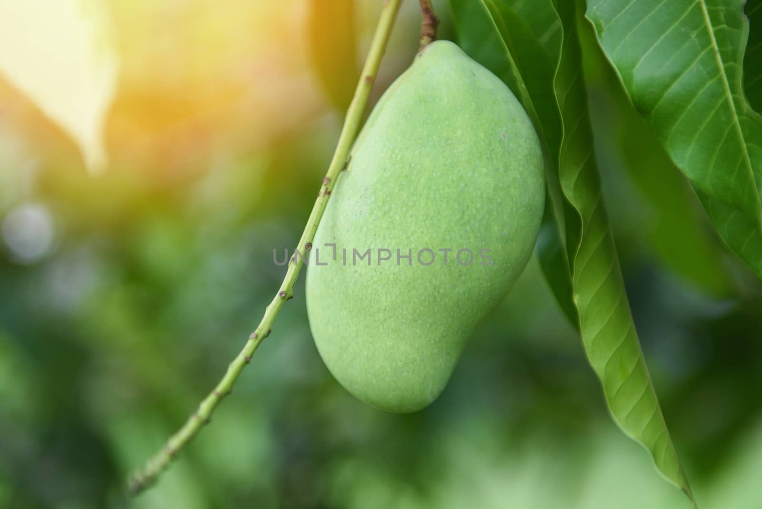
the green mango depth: 30 cm.
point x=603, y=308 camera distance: 32 cm.
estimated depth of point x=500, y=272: 31 cm.
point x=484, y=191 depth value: 30 cm.
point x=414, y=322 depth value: 31 cm.
